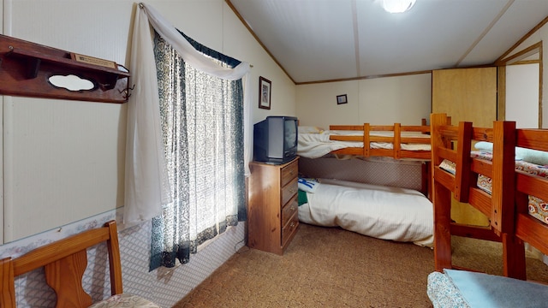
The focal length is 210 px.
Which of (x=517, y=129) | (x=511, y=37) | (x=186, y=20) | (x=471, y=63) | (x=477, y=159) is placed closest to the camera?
(x=517, y=129)

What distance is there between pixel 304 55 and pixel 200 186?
2306 mm

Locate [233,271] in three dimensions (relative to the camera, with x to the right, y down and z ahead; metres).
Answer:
(-0.36, 1.05, 1.88)

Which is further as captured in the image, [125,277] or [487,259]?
[487,259]

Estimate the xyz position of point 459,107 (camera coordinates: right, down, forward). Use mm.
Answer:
(2492, -627, 2822)

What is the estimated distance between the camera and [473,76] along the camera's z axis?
2.76 m

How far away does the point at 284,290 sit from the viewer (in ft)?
5.46

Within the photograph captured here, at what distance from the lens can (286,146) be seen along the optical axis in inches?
87.5

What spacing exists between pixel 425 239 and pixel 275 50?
284cm

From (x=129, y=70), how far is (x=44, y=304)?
3.78ft

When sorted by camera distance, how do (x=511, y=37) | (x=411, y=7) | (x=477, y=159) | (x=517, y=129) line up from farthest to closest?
(x=511, y=37)
(x=411, y=7)
(x=477, y=159)
(x=517, y=129)

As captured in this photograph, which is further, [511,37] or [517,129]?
[511,37]

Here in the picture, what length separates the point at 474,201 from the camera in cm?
100

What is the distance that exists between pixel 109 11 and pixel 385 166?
351cm

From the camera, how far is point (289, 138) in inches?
92.0

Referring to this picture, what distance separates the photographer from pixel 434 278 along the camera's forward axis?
1.16 m

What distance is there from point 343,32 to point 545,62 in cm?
185

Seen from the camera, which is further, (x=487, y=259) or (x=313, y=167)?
(x=313, y=167)

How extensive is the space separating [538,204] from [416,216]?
173 centimetres

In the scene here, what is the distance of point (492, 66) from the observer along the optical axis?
275 cm

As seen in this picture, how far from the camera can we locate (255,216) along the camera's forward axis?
2197 mm

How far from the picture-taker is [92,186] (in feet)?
3.47

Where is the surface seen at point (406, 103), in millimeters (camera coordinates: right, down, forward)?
(2073, -785, 3291)
